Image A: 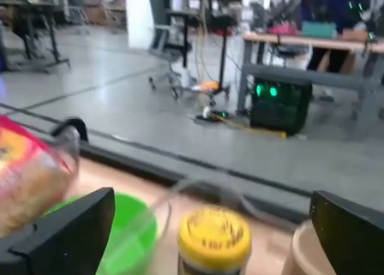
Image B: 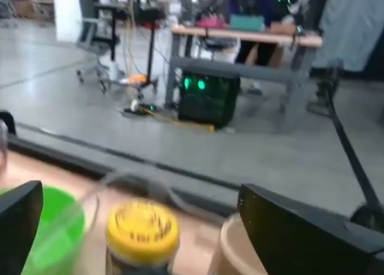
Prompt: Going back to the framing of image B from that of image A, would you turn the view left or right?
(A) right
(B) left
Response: (A) right

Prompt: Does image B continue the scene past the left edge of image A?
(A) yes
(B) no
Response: (B) no

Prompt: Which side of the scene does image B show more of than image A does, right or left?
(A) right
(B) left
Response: (A) right

